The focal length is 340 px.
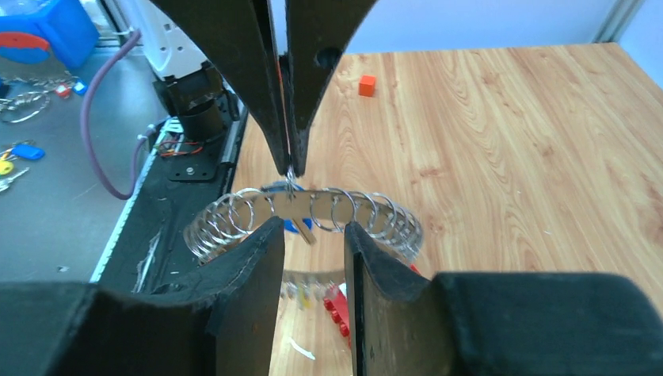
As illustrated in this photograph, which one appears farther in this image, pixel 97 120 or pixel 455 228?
pixel 97 120

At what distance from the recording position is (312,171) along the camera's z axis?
0.497 metres

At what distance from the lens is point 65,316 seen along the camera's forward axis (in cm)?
3.2

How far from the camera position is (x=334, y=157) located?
20.21 inches

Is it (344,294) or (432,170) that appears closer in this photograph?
(344,294)

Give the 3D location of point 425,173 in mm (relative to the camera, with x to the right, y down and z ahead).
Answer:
(135, -21, 488)

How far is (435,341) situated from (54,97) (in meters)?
0.820

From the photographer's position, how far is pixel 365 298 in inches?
2.68

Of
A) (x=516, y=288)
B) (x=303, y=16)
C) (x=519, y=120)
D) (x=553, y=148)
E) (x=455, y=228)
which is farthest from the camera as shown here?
(x=519, y=120)

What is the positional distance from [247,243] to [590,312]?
98 mm

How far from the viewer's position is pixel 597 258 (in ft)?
1.307

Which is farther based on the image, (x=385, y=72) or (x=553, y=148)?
(x=385, y=72)

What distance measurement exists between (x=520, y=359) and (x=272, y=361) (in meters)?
0.360

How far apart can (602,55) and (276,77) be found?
796 mm

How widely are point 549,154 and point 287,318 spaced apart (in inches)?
17.16

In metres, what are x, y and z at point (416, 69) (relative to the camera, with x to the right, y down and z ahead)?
(0.161, -0.225, 0.644)

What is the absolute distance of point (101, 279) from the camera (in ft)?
1.314

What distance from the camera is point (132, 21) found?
0.383 meters

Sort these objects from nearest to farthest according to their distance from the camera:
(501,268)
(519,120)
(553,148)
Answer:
(501,268), (553,148), (519,120)

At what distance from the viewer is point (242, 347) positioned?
0.079m

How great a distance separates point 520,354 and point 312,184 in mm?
457

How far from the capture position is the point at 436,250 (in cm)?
41.3

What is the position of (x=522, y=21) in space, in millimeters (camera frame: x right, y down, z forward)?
(395, -344, 700)
